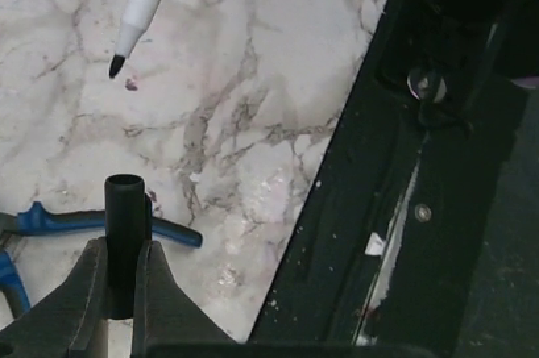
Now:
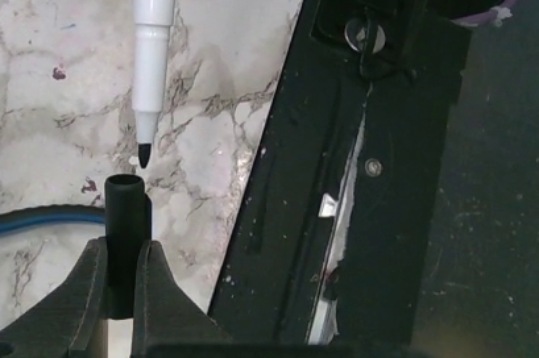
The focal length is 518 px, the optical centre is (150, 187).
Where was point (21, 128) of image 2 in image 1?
[90, 132]
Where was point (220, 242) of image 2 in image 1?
[270, 267]
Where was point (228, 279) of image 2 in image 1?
[273, 304]
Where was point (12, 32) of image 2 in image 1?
[91, 39]
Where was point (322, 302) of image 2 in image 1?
[361, 337]
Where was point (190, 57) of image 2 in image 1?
[257, 84]
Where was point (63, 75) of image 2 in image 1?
[135, 87]
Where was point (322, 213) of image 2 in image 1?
[369, 251]
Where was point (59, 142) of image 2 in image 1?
[125, 151]
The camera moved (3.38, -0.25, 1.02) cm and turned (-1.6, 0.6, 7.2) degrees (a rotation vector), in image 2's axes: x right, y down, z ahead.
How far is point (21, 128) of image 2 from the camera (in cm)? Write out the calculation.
In image 1: (90, 132)
Lens distortion: small
With the camera's turn undone = (90, 132) rotated by (1.6, -0.6, -7.2) degrees = (77, 126)
Disparity in x = 77 - 21 = 56 px
Pixels from centre = 77 - 150 = -73 px
Depth = (focal length × move right - pixels from centre × move ahead) / disparity = (518 × 3.38 - (-73) × 1.02) / 56 = (1750.84 - (-74.46)) / 56 = 1825.3 / 56 = 32.6 cm
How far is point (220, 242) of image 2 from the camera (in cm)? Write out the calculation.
In image 1: (270, 267)
Lens distortion: small
With the camera's turn undone = (270, 267) rotated by (1.6, -0.6, -7.2) degrees = (272, 237)
Disparity in x = 272 - 220 = 52 px
Pixels from centre = 272 - 150 = 122 px
Depth = (focal length × move right - pixels from centre × move ahead) / disparity = (518 × 3.38 - 122 × 1.02) / 52 = (1750.84 - 124.44) / 52 = 1626.4 / 52 = 31.3 cm
